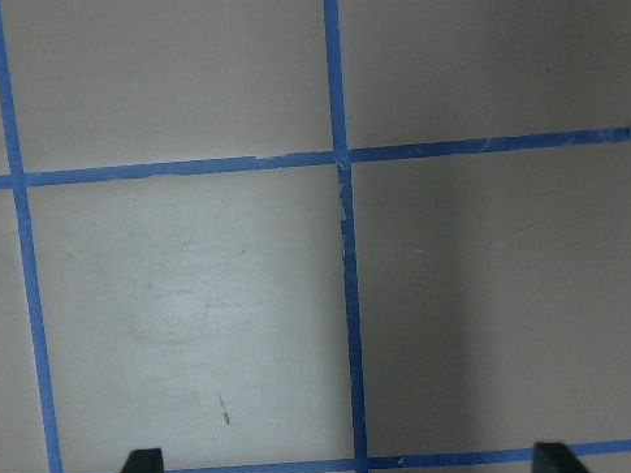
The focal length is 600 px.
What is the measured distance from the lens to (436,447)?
474mm

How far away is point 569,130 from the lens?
1.453 feet

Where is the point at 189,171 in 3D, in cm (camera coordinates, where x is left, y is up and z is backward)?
(9.3, 4.8, -44.3)

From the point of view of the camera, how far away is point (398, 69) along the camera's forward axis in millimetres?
436

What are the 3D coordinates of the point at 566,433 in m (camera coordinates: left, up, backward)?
(-0.195, -0.153, -0.474)

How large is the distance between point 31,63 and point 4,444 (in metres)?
0.296

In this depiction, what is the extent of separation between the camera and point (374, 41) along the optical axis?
17.04 inches

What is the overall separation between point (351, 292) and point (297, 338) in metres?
0.055

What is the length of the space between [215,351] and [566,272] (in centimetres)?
27.2

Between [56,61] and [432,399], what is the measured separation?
0.377 metres

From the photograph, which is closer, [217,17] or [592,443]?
[217,17]

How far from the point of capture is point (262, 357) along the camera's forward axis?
0.463m

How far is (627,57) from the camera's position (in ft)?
1.433

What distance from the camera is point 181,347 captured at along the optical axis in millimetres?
461

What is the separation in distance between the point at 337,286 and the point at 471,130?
15.0cm

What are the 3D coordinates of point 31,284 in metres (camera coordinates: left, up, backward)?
(0.216, -0.037, -0.453)

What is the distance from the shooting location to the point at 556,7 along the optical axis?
43.1 centimetres

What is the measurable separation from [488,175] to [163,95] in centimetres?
24.4

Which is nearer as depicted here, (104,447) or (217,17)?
(217,17)

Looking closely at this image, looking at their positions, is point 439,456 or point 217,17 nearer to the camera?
point 217,17

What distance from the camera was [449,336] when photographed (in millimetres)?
462
